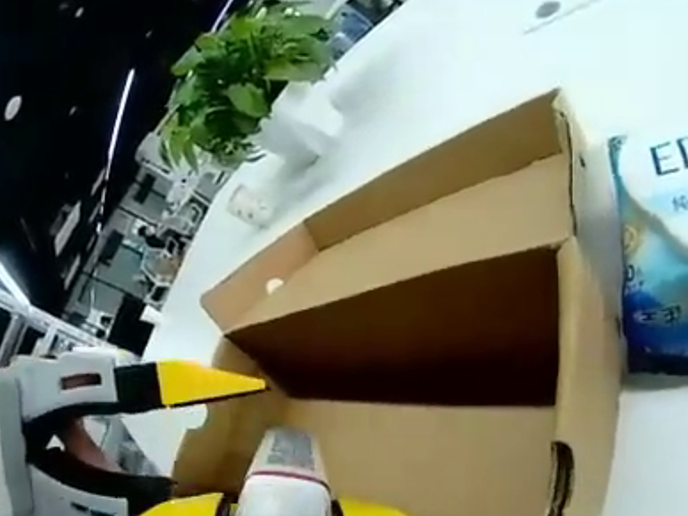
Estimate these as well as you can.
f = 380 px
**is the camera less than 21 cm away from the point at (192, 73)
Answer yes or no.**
no

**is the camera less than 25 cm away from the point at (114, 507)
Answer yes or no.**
yes

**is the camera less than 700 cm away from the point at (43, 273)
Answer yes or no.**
yes

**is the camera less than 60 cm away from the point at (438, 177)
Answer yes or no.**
yes

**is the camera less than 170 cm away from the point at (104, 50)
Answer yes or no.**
no

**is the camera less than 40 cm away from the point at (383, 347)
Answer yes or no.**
yes

